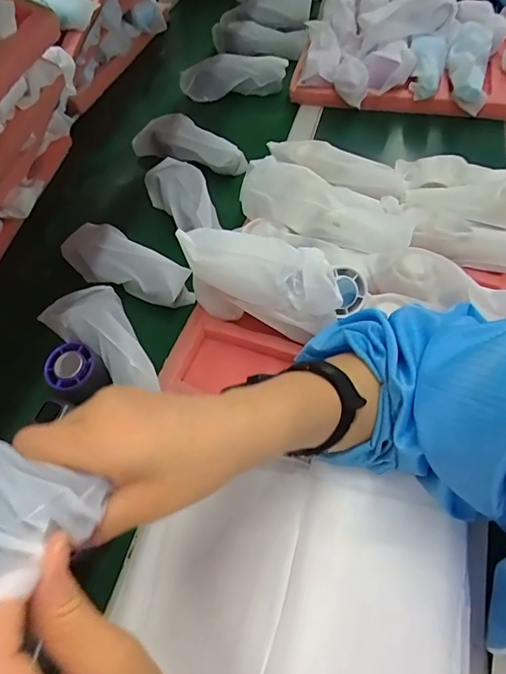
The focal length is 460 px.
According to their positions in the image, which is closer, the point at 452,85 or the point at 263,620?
the point at 263,620

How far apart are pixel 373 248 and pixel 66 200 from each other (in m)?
0.517

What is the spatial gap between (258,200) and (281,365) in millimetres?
198

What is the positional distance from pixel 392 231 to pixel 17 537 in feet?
1.509

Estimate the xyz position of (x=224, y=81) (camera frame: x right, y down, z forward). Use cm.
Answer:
(-5.1, -45.0, 78.8)

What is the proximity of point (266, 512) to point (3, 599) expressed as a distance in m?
0.255

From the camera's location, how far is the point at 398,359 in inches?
13.88

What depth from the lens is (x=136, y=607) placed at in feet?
1.091

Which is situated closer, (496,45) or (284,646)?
(284,646)

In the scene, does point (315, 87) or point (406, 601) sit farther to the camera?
point (315, 87)

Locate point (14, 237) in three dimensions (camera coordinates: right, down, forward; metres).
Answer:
(-0.333, -0.139, 0.630)

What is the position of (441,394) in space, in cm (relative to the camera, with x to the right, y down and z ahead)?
(12.6, 3.8, 31.3)

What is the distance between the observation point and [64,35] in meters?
0.736

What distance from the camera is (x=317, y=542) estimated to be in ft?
1.227

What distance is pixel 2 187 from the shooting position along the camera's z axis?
2.098 ft

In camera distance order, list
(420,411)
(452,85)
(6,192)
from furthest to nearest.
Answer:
(452,85), (6,192), (420,411)

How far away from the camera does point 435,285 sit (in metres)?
0.475

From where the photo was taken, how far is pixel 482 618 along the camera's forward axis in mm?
360

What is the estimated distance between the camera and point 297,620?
0.343 m

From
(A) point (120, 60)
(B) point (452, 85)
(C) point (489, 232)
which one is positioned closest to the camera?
(C) point (489, 232)

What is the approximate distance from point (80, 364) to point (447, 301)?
0.377m

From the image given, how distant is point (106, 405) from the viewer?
0.234 m

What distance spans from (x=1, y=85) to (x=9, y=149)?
10.0cm
